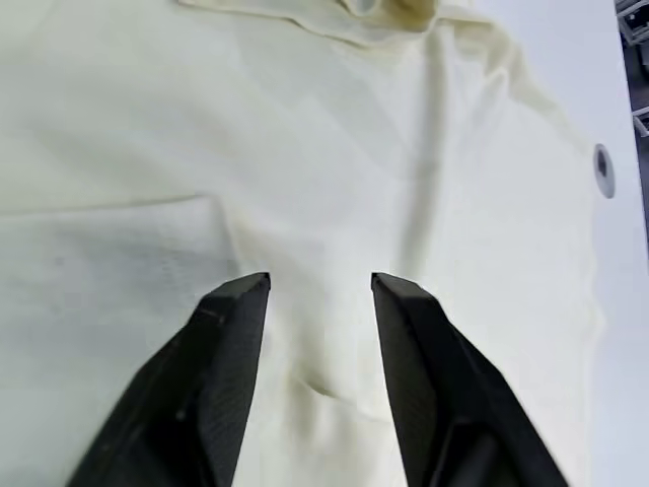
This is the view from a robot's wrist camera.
the depth at the cloth at (335,151), in inches? A rough figure will do. Format: JSON
Answer:
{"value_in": 6}
Depth-wise, which is further back, pixel (358,131) or pixel (62,256)? Format: JSON
Answer:
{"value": "pixel (358,131)"}
Where along the depth axis is pixel (279,60), counting from the camera, in inches? A rough figure will do. Format: JSON
Answer:
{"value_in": 6}
Distance of pixel (30,419) from the lens, in inches? A rough figure will do. Format: JSON
Answer:
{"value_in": 3}
Would pixel (236,137) be more than 10 in from the camera in this shot? Format: JSON
Answer:
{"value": false}
I want to know how far the cloth at (335,151) is from pixel (156,132). In inches, please. A rough figure will do. Format: JSON
Answer:
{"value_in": 3}
For this image, determine the depth of pixel (89,23). In inches, please. A rough figure will do. Format: JSON
Answer:
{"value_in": 4}
